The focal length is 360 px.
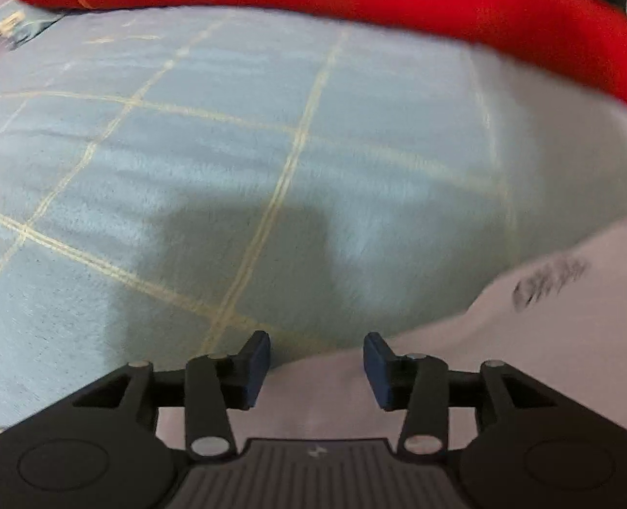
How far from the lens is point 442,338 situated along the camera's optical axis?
6.04 inches

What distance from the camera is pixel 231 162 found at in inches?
8.39

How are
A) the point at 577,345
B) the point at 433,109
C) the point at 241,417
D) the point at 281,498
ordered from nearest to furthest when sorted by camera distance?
the point at 281,498, the point at 241,417, the point at 577,345, the point at 433,109

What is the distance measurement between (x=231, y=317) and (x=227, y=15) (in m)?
0.384

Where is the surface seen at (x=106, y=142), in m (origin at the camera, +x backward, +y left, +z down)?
(-0.220, 0.147, -0.080)

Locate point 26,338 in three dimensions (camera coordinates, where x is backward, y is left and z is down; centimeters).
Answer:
(-13.9, 14.6, 4.2)

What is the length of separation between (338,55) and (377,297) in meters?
0.252

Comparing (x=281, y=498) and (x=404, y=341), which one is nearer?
(x=281, y=498)

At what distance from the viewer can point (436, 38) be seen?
0.363 metres

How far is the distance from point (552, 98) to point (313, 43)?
0.271 meters

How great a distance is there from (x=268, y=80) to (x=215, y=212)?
0.476 ft

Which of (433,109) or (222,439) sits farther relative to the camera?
(433,109)

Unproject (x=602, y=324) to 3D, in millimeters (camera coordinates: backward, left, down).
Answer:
(-163, -171, 41)

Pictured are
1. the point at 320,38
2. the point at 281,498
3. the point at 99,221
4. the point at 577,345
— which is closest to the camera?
the point at 281,498

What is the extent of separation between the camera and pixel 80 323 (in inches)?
5.81

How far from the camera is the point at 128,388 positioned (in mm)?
78

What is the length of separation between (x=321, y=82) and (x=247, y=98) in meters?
0.064

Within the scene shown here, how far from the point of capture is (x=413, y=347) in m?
0.152

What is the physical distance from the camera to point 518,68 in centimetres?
34.7

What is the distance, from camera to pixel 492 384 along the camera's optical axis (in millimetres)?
81

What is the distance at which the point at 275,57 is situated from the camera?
0.975 feet

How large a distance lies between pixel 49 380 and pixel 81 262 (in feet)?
0.217
